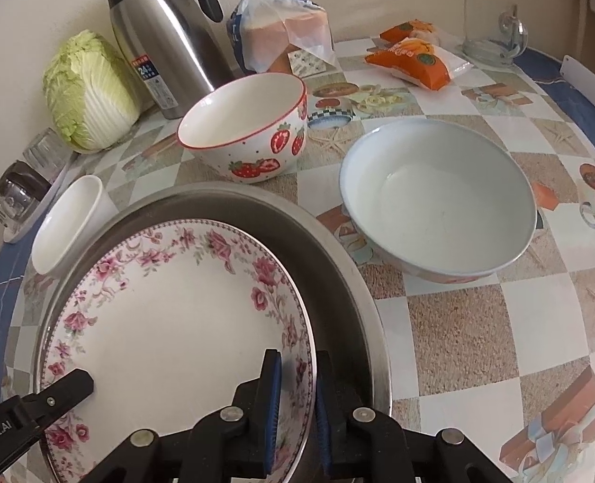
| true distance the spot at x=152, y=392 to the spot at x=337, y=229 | 6 in |
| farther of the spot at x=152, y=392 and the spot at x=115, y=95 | The spot at x=115, y=95 |
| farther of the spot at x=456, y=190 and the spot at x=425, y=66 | The spot at x=425, y=66 |
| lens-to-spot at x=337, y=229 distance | 8 in |
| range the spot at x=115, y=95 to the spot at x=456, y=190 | 18 in |
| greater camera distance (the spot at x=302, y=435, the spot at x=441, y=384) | The spot at x=441, y=384 |
